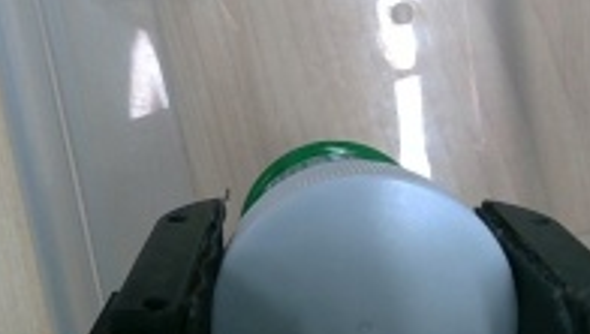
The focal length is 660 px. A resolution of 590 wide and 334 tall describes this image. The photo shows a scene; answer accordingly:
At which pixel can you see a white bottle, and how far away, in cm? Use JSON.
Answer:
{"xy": [359, 308], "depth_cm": 8.2}

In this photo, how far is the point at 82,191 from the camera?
0.614 ft

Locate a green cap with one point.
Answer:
(293,160)

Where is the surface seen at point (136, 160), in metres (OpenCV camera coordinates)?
(-0.045, -0.001, 0.187)

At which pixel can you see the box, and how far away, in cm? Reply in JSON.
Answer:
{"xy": [588, 76], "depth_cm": 18.7}

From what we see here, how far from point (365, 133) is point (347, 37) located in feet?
0.09

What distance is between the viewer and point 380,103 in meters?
0.19

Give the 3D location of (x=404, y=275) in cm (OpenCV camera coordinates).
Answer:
(1.4, 1.4, 8.3)

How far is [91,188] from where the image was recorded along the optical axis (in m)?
0.19

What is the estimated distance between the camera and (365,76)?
18.6 centimetres

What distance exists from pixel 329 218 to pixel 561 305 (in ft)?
0.10

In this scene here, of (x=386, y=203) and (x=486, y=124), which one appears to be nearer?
(x=386, y=203)

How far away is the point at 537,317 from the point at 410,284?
16mm

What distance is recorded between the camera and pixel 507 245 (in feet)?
0.30

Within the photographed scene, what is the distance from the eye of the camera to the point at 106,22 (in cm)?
18.4

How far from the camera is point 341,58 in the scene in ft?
0.61

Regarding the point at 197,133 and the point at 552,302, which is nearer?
the point at 552,302

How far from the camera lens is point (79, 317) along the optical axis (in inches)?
7.46
